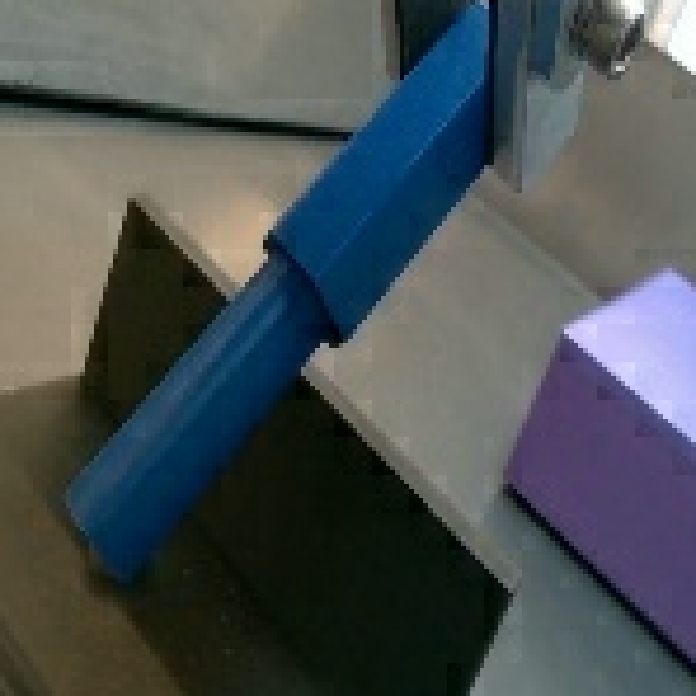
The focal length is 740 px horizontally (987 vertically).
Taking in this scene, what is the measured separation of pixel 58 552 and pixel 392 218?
0.091m

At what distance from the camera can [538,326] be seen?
438mm

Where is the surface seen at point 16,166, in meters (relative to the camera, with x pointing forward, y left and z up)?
(0.289, 0.125, 0.052)

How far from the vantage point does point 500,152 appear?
0.137 m

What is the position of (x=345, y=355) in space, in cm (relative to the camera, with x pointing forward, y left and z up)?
(30.3, 0.0, -0.2)

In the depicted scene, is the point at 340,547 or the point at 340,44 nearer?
the point at 340,547

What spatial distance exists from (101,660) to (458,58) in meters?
0.112

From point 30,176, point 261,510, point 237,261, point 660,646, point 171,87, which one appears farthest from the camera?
point 171,87

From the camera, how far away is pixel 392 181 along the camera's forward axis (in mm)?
130

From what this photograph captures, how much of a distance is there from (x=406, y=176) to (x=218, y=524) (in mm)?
87

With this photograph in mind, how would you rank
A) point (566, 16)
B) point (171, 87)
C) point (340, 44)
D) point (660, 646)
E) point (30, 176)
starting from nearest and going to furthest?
point (566, 16) → point (660, 646) → point (30, 176) → point (171, 87) → point (340, 44)

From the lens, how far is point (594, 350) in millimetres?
260

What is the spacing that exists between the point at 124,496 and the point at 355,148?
5.9 centimetres

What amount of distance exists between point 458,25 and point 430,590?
0.285 feet

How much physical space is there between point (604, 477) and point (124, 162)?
0.229 metres

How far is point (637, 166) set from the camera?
524mm

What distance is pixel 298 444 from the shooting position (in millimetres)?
170

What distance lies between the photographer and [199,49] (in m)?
0.416

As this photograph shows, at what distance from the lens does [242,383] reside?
0.433 feet

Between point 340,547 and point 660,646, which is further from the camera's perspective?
point 660,646

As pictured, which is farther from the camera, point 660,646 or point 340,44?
point 340,44

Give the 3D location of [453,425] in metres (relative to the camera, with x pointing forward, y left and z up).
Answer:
(0.303, -0.044, -0.024)

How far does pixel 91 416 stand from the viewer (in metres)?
0.199
